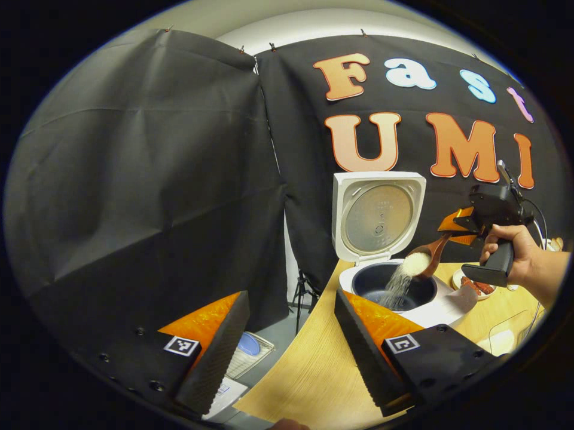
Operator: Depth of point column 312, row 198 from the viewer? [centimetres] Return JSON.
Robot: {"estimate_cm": 95.7}
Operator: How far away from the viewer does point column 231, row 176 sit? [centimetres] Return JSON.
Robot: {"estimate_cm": 68.0}
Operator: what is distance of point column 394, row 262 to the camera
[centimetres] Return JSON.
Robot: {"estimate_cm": 44.5}
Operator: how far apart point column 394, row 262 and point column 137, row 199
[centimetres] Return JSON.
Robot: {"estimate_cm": 71.1}
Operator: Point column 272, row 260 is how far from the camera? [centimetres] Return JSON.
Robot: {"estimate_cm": 96.3}
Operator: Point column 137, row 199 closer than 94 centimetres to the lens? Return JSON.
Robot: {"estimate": true}
